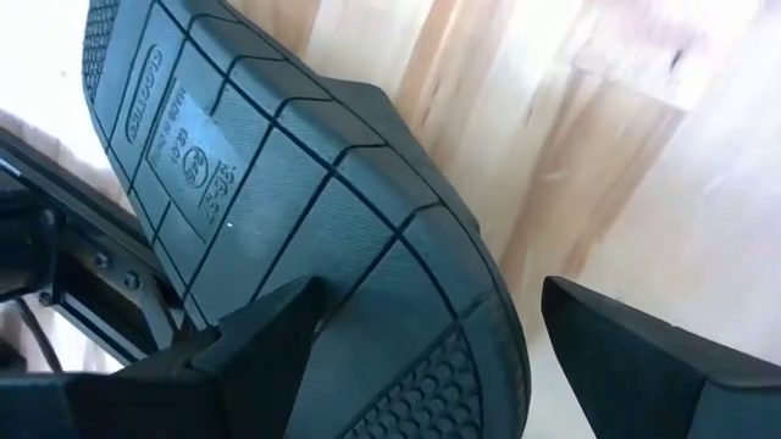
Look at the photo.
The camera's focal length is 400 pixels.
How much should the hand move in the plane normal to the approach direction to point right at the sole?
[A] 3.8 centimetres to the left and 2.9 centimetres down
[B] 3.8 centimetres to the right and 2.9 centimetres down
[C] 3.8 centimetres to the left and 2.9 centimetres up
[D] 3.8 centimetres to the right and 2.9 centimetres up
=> C
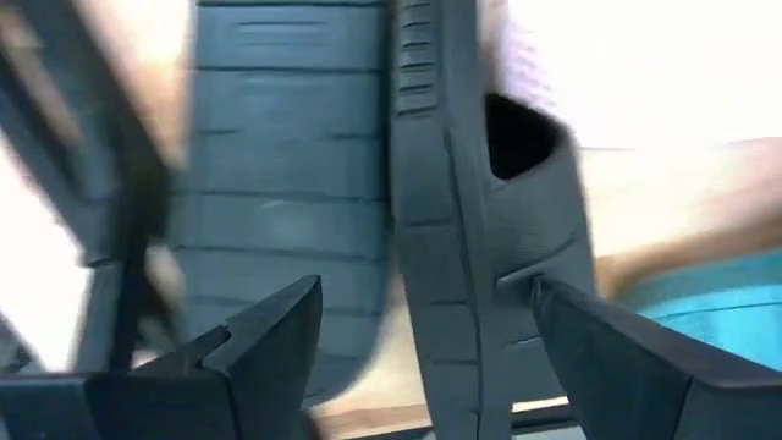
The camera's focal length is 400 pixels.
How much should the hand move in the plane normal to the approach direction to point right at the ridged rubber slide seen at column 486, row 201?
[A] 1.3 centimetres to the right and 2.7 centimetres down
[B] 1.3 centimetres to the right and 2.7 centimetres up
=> B
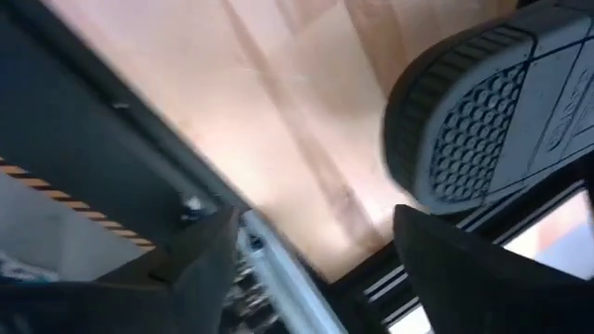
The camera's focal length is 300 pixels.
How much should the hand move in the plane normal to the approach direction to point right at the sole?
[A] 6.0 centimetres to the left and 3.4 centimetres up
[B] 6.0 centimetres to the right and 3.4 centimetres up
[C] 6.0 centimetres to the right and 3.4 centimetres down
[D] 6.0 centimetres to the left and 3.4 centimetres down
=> B
